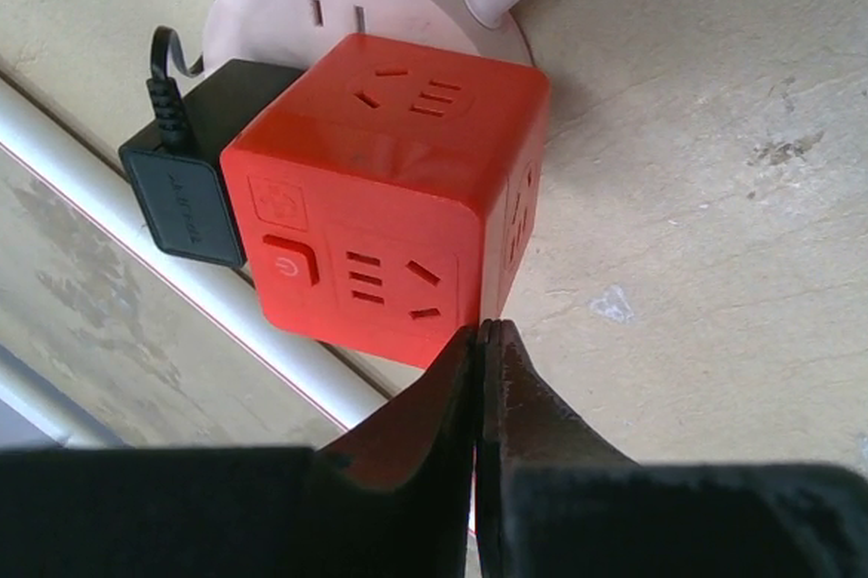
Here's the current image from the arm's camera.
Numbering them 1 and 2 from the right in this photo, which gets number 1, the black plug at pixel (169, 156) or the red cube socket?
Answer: the red cube socket
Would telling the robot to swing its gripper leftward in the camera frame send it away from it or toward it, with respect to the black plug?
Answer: toward it
